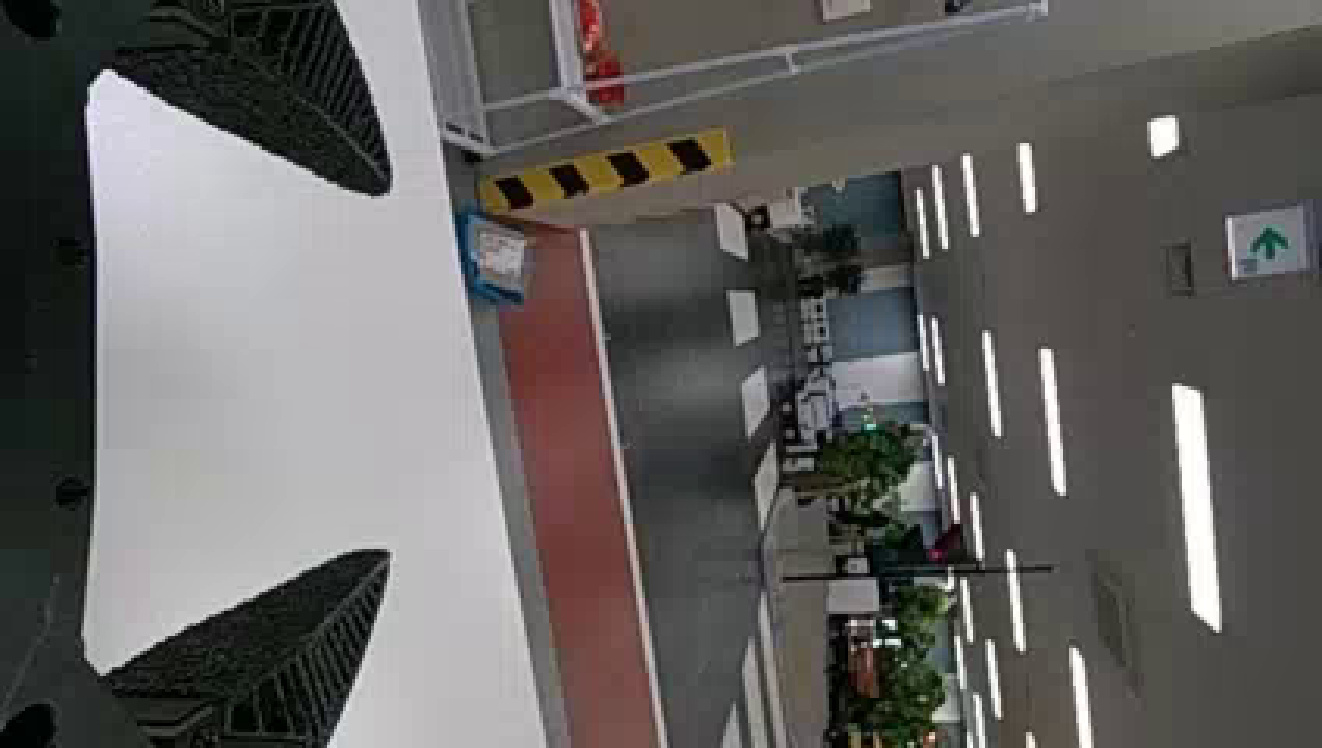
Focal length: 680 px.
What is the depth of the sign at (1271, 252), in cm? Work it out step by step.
True size ≈ 23.2 cm
Edges: (1266, 212), (1274, 276)
Size in pixels = √((1274 - 1266)² + (276 - 212)²) = 64 px
Depth = focal length · true size / size in pixels = 680 · 23.2 / 64 = 246.5 cm
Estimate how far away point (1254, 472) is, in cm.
294.9
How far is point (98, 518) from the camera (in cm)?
23.1
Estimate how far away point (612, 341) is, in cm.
330.5
